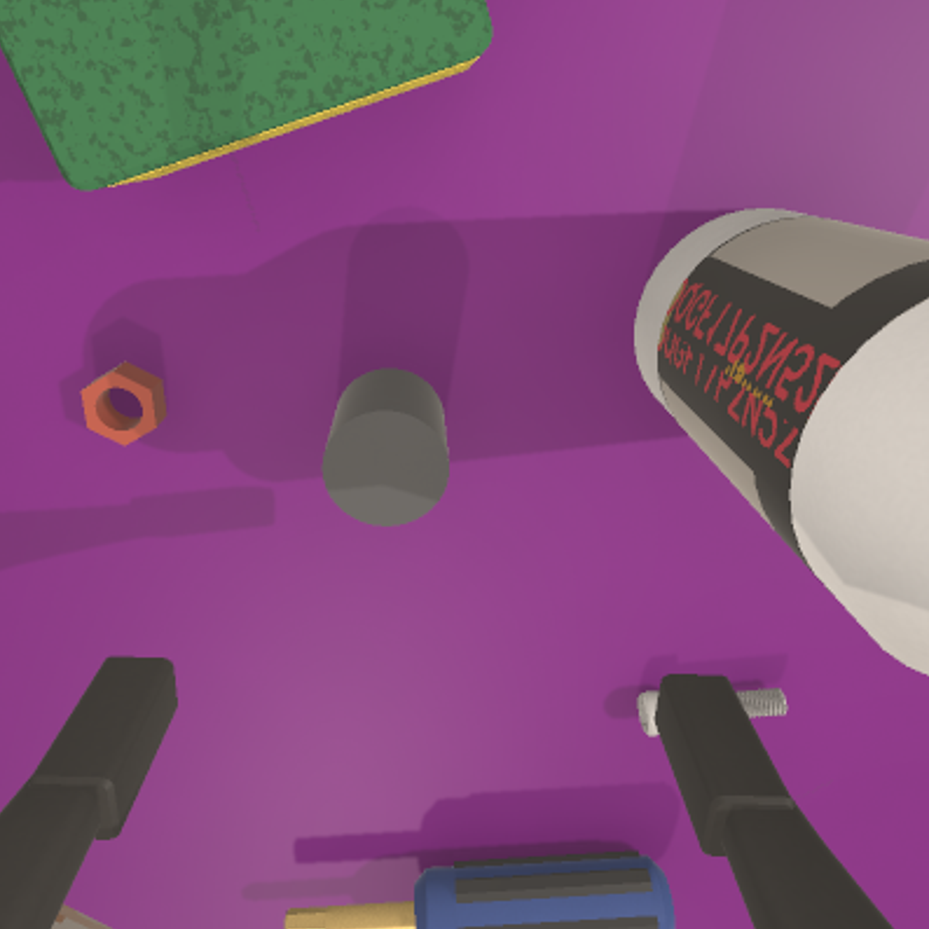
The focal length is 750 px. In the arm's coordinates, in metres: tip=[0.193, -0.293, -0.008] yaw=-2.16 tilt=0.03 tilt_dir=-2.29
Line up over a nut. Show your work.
Nut: at (111, 415)
Spot straight below the gripper: (416, 465)
Gap right in the picture ≈ -0.059 m
Gap up in the picture ≈ 0.011 m
Picture right, in the arm's axes = (cos(yaw), sin(yaw)) = (cos(-2.16), sin(-2.16)) = (-0.556, -0.831)
Picture up, in the arm's axes = (-sin(yaw), cos(yaw)) = (0.831, -0.556)
Move = gap right × picture right + gap up × picture up = -0.059 × (-0.556, -0.831) + 0.011 × (0.831, -0.556) = (0.042, 0.043) m
Goal = tip + move = (0.193, -0.293) + (0.042, 0.043) = (0.235, -0.250) m
Distance to move = √(0.042² + 0.043²) = 0.060 m
Already lined up (within 0.02 m)? 0.060 ≥ 0.02, so no
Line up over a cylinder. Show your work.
Cylinder: at (387, 448)
Spot straight below the gripper: (416, 465)
Gap right in the picture ≈ -0.006 m
Gap up in the picture ≈ 0.014 m
Picture right, in the arm's axes = (cos(yaw), sin(yaw)) = (cos(-2.16), sin(-2.16)) = (-0.556, -0.831)
Picture up, in the arm's axes = (-sin(yaw), cos(yaw)) = (0.831, -0.556)
Move = gap right × picture right + gap up × picture up = -0.006 × (-0.556, -0.831) + 0.014 × (0.831, -0.556) = (0.015, -0.003) m
Goal = tip + move = (0.193, -0.293) + (0.015, -0.003) = (0.208, -0.296) m
Distance to move = √(0.015² + (-0.003)²) = 0.015 m
Already lined up (within 0.02 m)? 0.015 < 0.02, so yes
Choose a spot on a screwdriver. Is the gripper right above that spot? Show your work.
Screwdriver: at (518, 911)
Spot straight below the gripper: (416, 465)
Gap right in the picture ≈ 0.026 m
Gap up in the picture ≈ -0.106 m
Picture right, in the arm's axes = (cos(yaw), sin(yaw)) = (cos(-2.16), sin(-2.16)) = (-0.556, -0.831)
Picture up, in the arm's axes = (-sin(yaw), cos(yaw)) = (0.831, -0.556)
Move = gap right × picture right + gap up × picture up = 0.026 × (-0.556, -0.831) + (-0.106) × (0.831, -0.556) = (-0.103, 0.037) m
Goal = tip + move = (0.193, -0.293) + (-0.103, 0.037) = (0.090, -0.256) m
Distance to move = √((-0.103)² + 0.037²) = 0.109 m
Lined up (within 0.02 m)? 0.109 ≥ 0.02, so no
